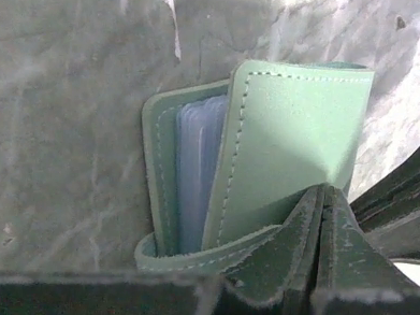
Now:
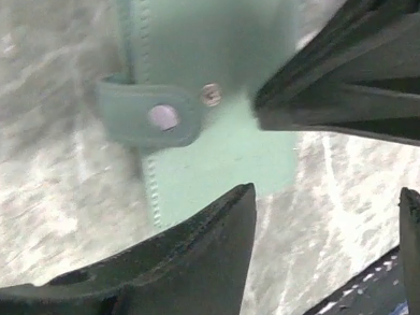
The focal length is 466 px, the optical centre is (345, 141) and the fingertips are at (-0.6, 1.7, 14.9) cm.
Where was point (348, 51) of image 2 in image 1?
out of view
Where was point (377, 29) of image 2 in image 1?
out of view
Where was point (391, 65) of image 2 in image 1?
out of view
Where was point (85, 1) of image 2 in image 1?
[113, 156]
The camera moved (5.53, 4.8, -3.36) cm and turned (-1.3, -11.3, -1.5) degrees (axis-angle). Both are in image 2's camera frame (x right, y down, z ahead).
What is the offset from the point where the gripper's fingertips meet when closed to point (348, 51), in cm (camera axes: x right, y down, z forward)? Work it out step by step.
Same point in image 1: out of view, so can't triangulate
Depth by eye ~ 15.8 cm
Right of the camera = (x - centre x) * depth / focal length = (348 - 345) * 15.8 / 466 = 0.1 cm
Down from the camera = (y - centre y) * depth / focal length = (51 - 141) * 15.8 / 466 = -3.1 cm
Offset = (right, down, depth) - fingertips = (0.1, -3.1, 15.8) - (-0.6, 1.7, 14.9) = (0.7, -4.8, 0.9) cm
Would the fingertips close on that exact spot? no
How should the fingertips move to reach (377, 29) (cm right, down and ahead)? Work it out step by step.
Same point in image 1: out of view, so can't triangulate
Depth by eye ~ 15.1 cm
Right of the camera = (x - centre x) * depth / focal length = (377 - 345) * 15.1 / 466 = 1.0 cm
Down from the camera = (y - centre y) * depth / focal length = (29 - 141) * 15.1 / 466 = -3.6 cm
Offset = (right, down, depth) - fingertips = (1.0, -3.6, 15.1) - (-0.6, 1.7, 14.9) = (1.6, -5.3, 0.2) cm
Would the fingertips close on that exact spot? no
